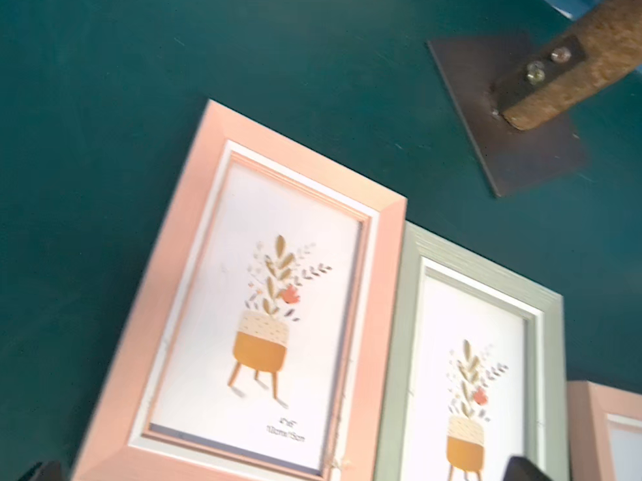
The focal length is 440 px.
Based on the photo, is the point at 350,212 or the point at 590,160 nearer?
the point at 350,212

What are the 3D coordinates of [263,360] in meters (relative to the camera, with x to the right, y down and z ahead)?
(-0.031, 0.057, 0.231)

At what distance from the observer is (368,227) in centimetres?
27.7

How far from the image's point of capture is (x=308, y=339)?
0.804 feet

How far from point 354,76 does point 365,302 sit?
0.515 feet

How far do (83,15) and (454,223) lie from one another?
0.906ft

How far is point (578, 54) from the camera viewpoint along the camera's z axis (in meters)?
0.317

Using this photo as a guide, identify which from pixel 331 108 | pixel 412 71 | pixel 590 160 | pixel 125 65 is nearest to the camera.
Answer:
pixel 125 65

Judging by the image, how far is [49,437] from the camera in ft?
0.624

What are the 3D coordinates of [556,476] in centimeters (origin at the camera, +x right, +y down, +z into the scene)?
(14.3, 13.4, 29.7)

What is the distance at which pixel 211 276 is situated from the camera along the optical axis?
228mm

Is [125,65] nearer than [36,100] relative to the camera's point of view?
No

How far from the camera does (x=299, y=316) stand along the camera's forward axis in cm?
24.6

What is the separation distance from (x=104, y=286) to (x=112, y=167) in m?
0.059

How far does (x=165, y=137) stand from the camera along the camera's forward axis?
0.242 meters

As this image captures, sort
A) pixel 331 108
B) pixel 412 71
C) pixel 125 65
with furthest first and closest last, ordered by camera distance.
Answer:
pixel 412 71 > pixel 331 108 > pixel 125 65

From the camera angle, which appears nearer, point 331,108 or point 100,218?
point 100,218

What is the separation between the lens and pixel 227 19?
279 millimetres

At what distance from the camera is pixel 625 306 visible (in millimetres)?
393

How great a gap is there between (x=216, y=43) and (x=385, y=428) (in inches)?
9.42

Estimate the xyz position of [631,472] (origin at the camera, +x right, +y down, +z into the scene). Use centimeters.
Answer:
(21.5, 14.9, 34.1)

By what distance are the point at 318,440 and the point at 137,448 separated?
0.292 ft

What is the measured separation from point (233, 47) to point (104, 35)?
79 millimetres
